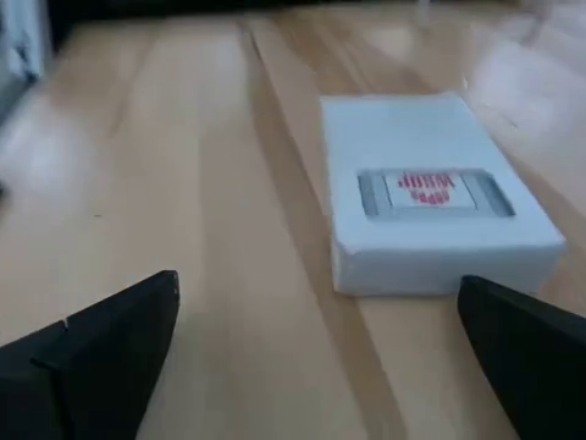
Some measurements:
To pick up the white box, how wide is it across?
59 mm, roughly.
From the camera, how far is the white box?
It's about 106 mm away.
